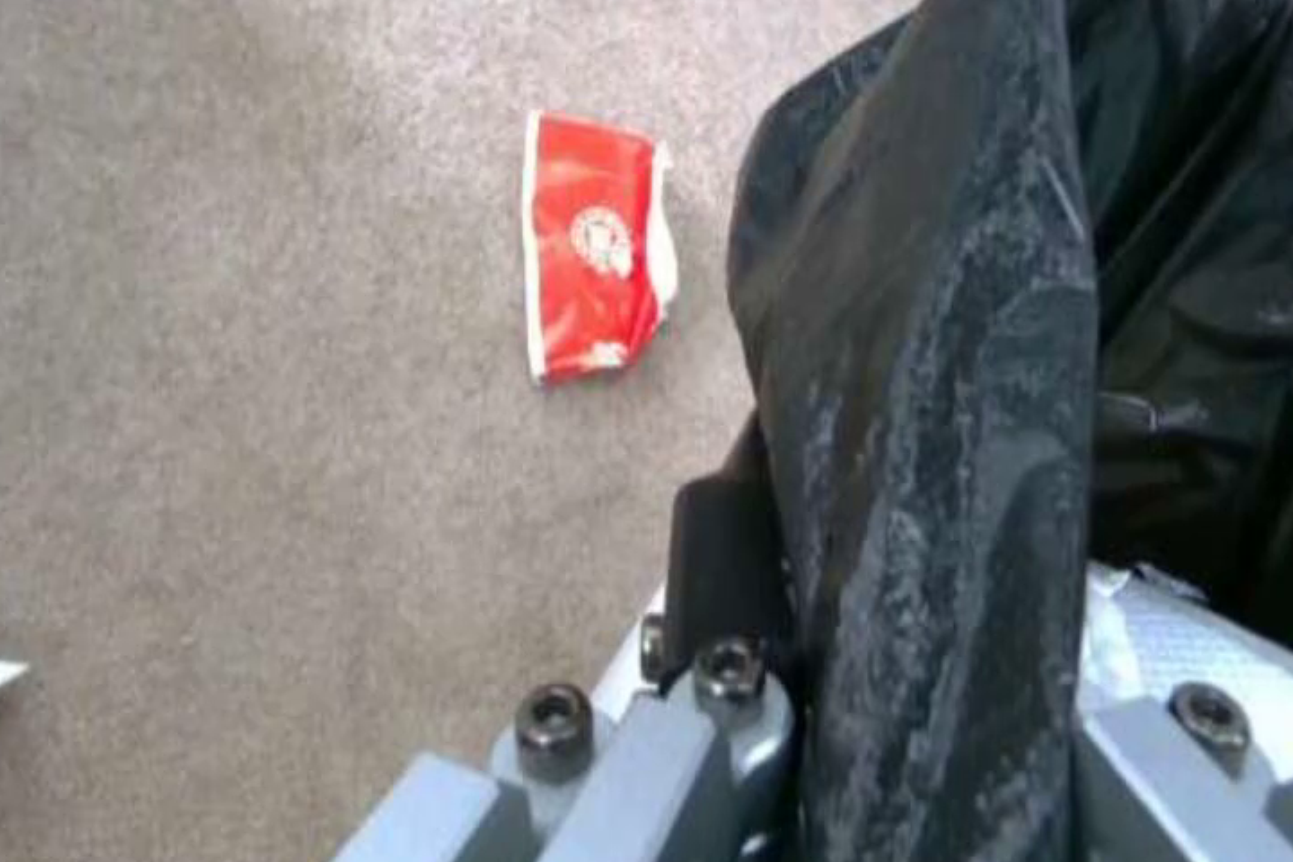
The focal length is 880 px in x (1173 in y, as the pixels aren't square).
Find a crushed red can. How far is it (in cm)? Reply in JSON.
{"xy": [597, 241], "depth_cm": 57.0}
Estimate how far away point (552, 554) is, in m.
0.49
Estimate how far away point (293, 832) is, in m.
0.38
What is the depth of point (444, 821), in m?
0.07
